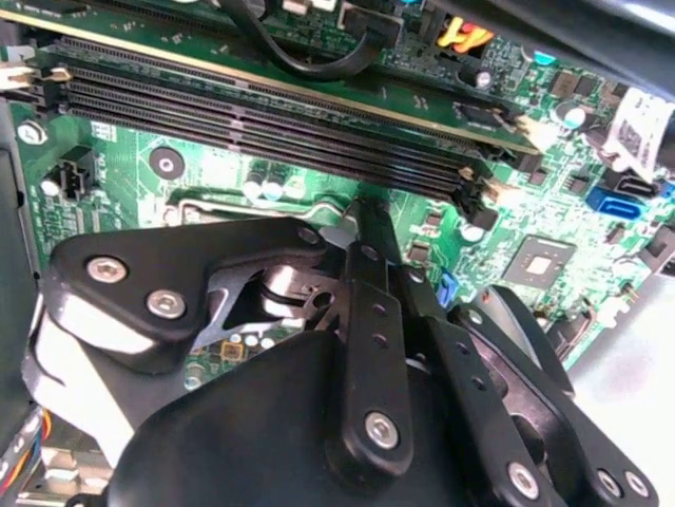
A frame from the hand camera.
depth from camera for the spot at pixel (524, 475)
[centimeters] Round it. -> 7 cm
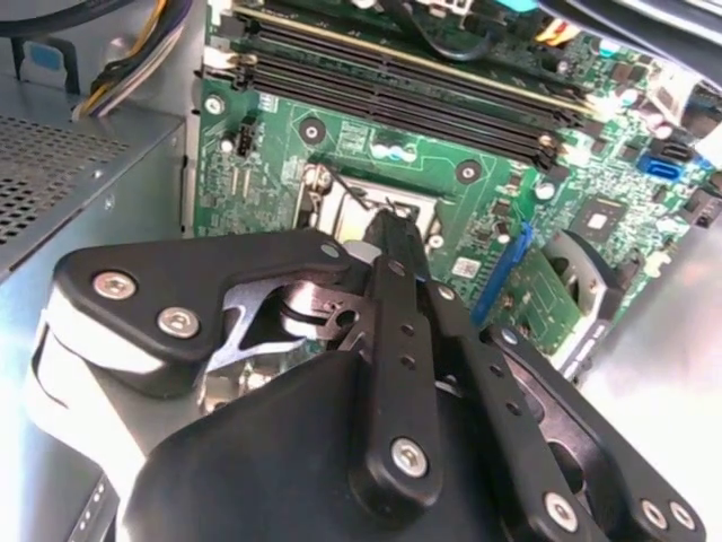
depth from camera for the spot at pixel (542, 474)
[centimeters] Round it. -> 7 cm
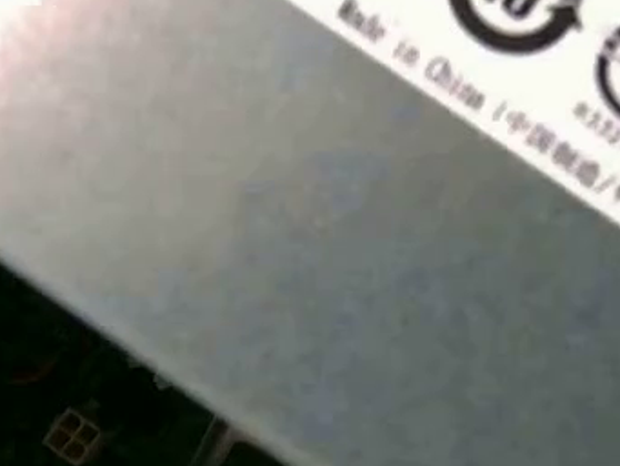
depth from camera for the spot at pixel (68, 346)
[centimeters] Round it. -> 18 cm
